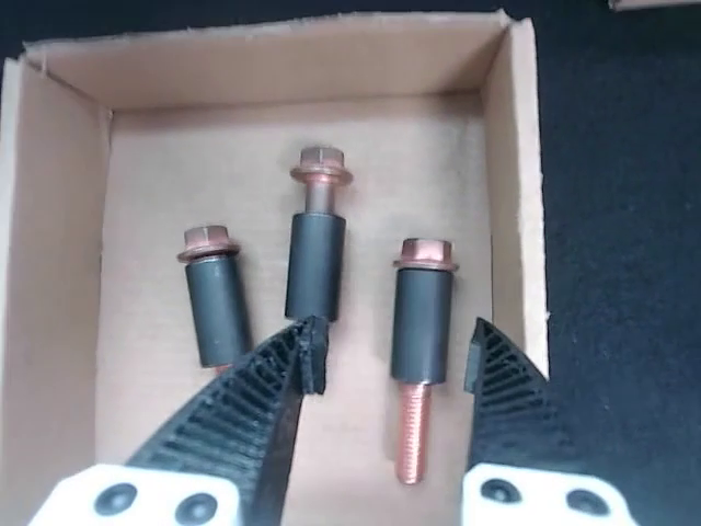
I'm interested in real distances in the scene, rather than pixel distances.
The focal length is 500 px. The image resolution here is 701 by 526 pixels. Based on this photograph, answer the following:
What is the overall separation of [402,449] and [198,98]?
5.35 inches

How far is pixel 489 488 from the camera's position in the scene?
7.7 cm

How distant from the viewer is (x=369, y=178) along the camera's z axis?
168mm

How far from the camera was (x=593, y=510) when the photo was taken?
2.91 inches

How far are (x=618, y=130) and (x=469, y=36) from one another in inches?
2.39

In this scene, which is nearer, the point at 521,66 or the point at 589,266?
the point at 521,66

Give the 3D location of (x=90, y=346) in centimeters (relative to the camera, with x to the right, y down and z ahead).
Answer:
(-8.7, 3.1, 17.1)

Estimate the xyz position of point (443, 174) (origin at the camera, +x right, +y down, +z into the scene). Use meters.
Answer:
(0.032, -0.027, 0.165)

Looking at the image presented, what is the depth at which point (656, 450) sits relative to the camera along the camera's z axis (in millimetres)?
154

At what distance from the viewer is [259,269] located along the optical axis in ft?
0.563

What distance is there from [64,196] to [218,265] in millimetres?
54

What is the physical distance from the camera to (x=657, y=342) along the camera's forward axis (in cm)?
15.6

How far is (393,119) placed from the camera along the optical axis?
0.168m

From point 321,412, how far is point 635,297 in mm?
107

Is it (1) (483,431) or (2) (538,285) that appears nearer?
(1) (483,431)

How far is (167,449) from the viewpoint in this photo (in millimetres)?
84

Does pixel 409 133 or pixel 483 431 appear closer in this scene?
pixel 483 431
